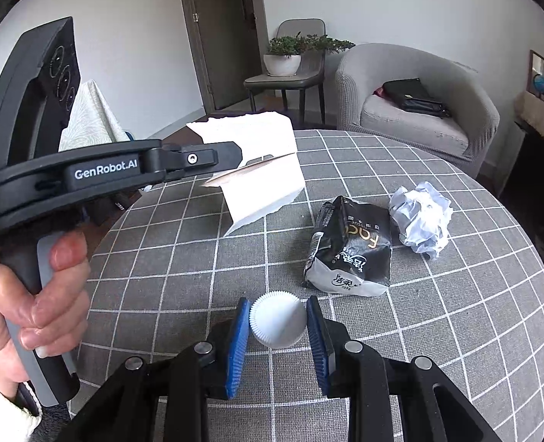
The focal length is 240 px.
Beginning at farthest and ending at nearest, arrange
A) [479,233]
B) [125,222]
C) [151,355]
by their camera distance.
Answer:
[125,222], [479,233], [151,355]

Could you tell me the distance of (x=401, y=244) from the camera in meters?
0.167

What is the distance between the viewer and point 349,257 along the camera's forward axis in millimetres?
135

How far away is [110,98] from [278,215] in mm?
2005

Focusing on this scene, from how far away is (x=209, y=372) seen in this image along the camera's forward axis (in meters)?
0.066

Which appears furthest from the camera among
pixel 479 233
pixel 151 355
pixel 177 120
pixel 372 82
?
pixel 177 120

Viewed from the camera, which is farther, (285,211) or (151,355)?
(285,211)

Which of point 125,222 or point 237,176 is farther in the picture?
point 125,222

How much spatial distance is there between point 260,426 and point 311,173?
228 millimetres

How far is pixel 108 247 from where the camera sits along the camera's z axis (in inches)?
8.01

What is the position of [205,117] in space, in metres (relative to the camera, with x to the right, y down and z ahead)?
(-0.674, -1.068, 2.175)

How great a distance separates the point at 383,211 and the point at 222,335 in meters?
0.144

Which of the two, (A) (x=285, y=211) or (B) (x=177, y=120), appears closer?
(A) (x=285, y=211)

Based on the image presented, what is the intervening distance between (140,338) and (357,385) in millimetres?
147

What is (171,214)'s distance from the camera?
0.226 meters

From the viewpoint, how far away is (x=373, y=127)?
0.837 m

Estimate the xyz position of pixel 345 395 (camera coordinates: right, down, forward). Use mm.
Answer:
(25, 59, 61)

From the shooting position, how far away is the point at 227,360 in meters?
0.072

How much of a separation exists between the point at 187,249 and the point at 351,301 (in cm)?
13.5

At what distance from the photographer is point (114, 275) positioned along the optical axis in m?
0.176

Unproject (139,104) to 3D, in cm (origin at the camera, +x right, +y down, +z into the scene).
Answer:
(-113.1, -102.3, 161.6)

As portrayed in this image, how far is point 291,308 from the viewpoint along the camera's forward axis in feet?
0.375

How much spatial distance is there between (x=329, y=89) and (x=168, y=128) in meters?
1.461
